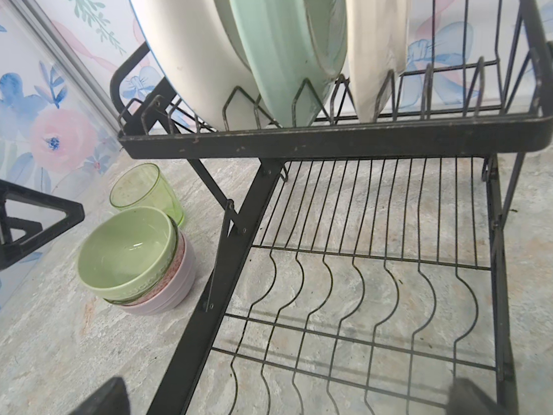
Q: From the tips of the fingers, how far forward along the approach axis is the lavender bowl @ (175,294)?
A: 25.6 centimeters
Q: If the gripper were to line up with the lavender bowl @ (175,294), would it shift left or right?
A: left
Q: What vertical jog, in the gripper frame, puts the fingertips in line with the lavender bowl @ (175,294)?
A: down by 18.4 centimeters
